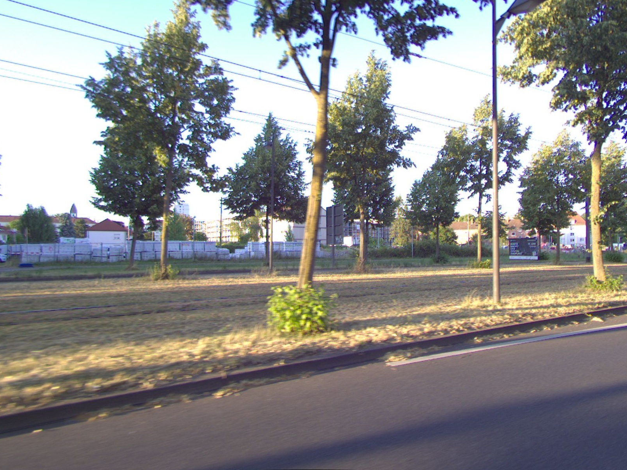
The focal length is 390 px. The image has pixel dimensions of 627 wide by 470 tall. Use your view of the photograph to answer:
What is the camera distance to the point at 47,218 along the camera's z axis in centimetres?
4495

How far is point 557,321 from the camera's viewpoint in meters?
6.94

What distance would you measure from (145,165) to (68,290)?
1493 cm

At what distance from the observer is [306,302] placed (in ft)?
18.6

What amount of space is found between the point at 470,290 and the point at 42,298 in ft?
34.9

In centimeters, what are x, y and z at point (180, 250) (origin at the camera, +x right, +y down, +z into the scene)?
(-1345, 151, 3902)

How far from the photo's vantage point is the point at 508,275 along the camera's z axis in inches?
601

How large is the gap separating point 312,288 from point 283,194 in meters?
24.5

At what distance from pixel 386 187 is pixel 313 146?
3133 centimetres

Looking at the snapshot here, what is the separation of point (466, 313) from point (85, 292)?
9.32m

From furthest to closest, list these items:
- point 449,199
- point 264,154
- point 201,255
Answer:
point 449,199
point 201,255
point 264,154

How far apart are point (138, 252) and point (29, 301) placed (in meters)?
30.7

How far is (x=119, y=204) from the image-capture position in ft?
82.0

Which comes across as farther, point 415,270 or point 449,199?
point 449,199

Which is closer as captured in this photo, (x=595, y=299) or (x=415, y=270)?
(x=595, y=299)

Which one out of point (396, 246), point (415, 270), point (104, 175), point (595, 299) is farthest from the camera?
point (396, 246)

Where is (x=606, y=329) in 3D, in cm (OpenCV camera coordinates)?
(478, 149, 631)

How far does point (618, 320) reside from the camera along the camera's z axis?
708cm

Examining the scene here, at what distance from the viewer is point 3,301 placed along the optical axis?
8651mm

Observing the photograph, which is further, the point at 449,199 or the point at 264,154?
the point at 449,199

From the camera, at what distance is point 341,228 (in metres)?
30.4

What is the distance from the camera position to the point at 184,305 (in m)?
8.27

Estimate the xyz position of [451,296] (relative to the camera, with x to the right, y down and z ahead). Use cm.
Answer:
(323, 138, 905)
